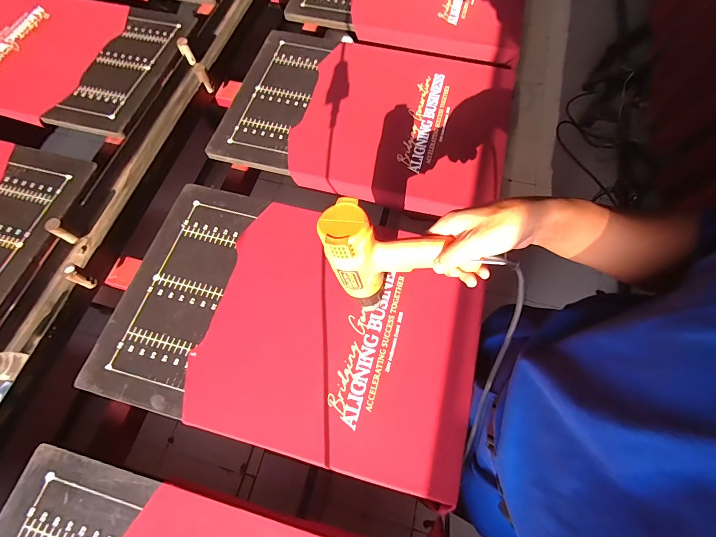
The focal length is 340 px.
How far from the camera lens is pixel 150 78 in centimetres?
82.6

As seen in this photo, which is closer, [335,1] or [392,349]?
[392,349]

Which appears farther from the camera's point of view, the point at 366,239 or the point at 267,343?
the point at 267,343

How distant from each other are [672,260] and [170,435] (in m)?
0.709

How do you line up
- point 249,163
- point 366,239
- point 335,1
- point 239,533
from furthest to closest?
point 335,1
point 249,163
point 239,533
point 366,239

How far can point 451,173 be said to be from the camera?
0.695 meters

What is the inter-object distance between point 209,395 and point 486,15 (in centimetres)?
106.5

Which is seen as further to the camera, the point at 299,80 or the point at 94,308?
the point at 299,80

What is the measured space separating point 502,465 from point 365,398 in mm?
214

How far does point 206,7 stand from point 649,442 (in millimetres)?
1292

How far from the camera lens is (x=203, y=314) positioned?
1.915 feet

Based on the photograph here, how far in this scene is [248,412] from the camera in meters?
0.526

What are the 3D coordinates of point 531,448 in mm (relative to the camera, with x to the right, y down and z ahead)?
(171, 178, 341)

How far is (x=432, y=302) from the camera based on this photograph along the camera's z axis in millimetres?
575

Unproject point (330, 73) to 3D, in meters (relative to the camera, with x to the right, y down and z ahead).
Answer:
(-0.066, -0.458, 0.811)

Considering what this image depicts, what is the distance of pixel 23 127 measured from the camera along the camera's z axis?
799mm

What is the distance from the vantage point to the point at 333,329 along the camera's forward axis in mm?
568

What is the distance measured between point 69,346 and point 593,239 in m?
0.768

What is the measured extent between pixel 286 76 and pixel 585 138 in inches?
66.00

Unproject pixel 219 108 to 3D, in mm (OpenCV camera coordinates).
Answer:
(-324, -376, 807)

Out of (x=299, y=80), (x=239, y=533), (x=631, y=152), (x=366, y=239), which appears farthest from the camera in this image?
(x=631, y=152)

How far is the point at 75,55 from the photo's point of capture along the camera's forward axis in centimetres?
88.2

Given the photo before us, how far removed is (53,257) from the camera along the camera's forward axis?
627mm
